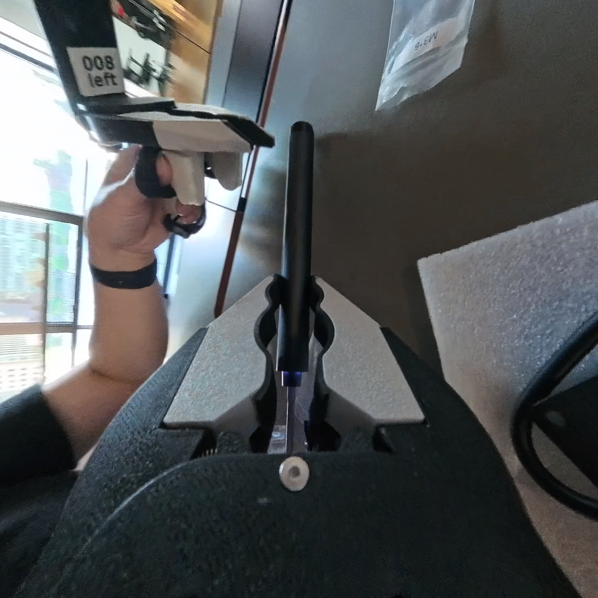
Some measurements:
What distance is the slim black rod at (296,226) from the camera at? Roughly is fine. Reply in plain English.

The slim black rod at (296,226) is at a depth of 5 inches.

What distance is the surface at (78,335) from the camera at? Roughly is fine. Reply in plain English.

The surface at (78,335) is at a depth of 115 inches.

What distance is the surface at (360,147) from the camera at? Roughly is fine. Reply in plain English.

The surface at (360,147) is at a depth of 5 inches.

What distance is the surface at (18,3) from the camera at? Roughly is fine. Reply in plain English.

The surface at (18,3) is at a depth of 62 inches.

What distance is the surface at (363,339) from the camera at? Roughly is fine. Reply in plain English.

The surface at (363,339) is at a depth of 3 inches.

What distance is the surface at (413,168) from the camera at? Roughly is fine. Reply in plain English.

The surface at (413,168) is at a depth of 4 inches.

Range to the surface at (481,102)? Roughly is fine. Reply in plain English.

In camera coordinates, the surface at (481,102) has a depth of 4 inches.

